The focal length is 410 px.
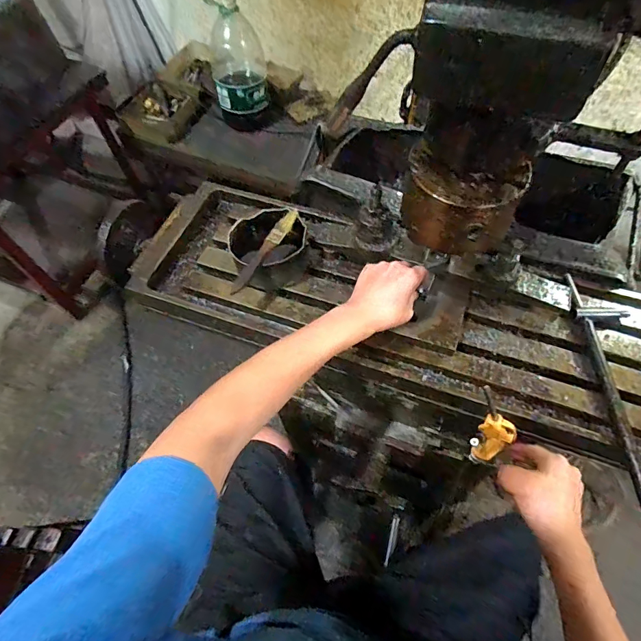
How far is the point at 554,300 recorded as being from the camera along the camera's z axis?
524 millimetres

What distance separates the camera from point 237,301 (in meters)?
0.595

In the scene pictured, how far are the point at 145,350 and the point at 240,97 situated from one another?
95.5 centimetres

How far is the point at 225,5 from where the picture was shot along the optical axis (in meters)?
1.219

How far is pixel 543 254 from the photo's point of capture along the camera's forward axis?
584 mm

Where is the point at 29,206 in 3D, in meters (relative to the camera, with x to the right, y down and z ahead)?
(-1.427, -0.559, 2.080)

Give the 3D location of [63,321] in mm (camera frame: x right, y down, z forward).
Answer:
(-1013, 10, 1654)

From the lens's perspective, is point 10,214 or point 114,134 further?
point 10,214

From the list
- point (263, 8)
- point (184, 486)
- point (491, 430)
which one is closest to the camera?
point (184, 486)

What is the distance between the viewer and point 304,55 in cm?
152.8

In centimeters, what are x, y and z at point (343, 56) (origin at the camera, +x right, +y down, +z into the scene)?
(8.7, -92.0, 144.9)

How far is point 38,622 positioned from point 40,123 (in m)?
1.670

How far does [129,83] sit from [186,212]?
1.741 metres

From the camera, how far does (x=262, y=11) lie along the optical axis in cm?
150.1

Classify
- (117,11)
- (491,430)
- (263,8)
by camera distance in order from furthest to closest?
(117,11) > (263,8) > (491,430)

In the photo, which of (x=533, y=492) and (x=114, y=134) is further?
(x=114, y=134)

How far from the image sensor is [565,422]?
0.483 meters

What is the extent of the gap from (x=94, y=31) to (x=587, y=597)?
7.644 ft

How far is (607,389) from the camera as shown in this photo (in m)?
0.484

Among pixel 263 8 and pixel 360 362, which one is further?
pixel 263 8

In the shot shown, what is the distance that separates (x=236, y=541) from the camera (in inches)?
22.36

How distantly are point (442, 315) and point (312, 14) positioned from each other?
54.82 inches

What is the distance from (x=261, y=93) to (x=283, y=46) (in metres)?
0.281
